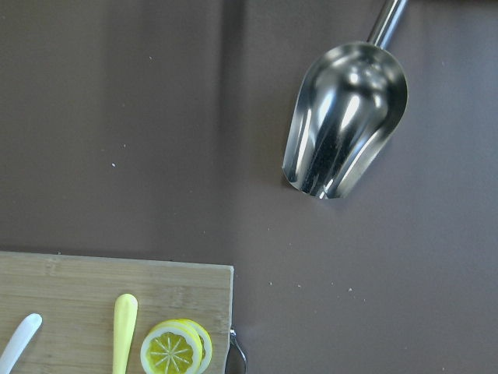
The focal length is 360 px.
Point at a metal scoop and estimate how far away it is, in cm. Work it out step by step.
Position in the image: (353, 93)
Edges: (304, 79), (403, 112)
Apparent size = √((403 - 304)² + (112 - 79)²) = 104 px
Real size ≈ 9.6 cm
Distance from the camera = focal length · real size / apparent size = 360 · 9.6 / 104 = 33.2 cm
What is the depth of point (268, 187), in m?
0.38
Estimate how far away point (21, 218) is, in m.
0.39
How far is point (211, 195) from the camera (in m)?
0.38
